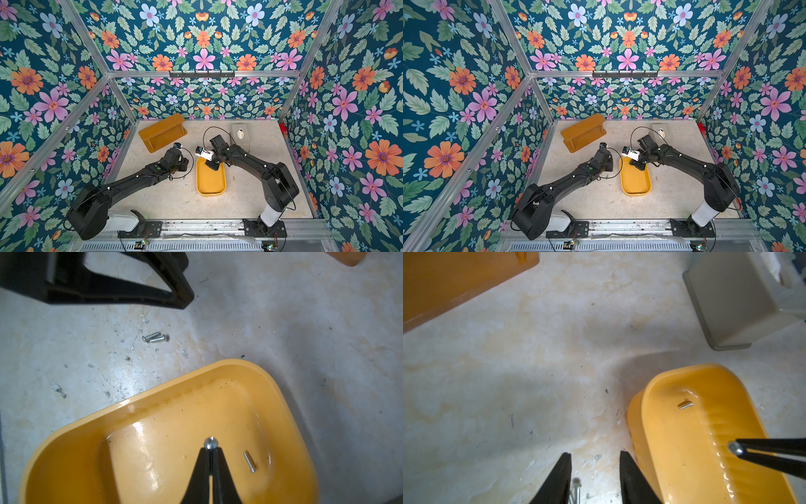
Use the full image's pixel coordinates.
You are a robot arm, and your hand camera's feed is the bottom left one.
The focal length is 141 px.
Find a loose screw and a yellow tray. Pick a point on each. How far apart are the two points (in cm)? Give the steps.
Loose screw: pixel (249, 462), depth ≈ 18.6 cm
Yellow tray: pixel (218, 367), depth ≈ 14.0 cm
Offset in the image plane ≈ 12.2 cm
Depth offset = 18.6 − 14.0 = 4.6 cm
Distance = √(offset in the image plane² + depth offset²) = √(12.2² + 4.6²) = 13.0 cm
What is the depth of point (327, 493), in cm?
19.0
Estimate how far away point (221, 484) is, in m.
0.06
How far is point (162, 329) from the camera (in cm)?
21.6
